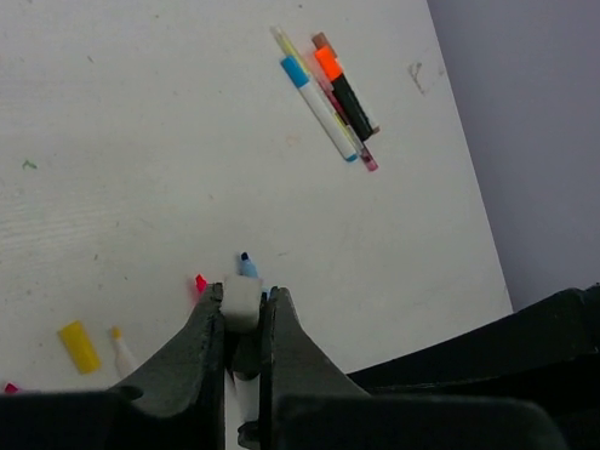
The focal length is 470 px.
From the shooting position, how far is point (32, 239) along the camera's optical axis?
0.27 metres

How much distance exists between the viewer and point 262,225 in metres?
0.39

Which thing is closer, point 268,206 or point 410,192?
point 268,206

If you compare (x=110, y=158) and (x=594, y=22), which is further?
(x=594, y=22)

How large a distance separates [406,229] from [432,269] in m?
0.06

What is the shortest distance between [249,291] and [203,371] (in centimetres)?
3.3

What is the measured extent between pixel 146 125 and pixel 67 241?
10.3 centimetres

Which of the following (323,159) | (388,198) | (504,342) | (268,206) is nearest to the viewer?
(504,342)

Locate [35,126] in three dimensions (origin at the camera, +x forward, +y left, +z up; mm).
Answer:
(284, 164, 61)

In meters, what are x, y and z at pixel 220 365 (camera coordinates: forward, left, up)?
(0.096, 0.016, -0.029)

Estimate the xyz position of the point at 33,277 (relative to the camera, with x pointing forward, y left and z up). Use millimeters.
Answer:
(269, 156, -30)

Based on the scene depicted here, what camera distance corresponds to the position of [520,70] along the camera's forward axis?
680 mm

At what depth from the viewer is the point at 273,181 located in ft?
1.35

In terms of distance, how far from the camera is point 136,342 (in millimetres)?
304

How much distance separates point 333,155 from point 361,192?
51 mm

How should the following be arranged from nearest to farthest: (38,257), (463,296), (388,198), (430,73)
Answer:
1. (38,257)
2. (388,198)
3. (463,296)
4. (430,73)

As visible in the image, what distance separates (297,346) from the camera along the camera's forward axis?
0.315 feet

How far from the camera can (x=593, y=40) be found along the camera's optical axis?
616 millimetres

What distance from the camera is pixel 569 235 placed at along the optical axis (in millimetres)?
679

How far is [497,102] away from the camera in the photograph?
70.9cm

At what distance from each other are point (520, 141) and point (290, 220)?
451 millimetres

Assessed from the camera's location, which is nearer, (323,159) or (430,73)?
(323,159)

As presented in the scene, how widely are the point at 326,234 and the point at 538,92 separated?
432 mm
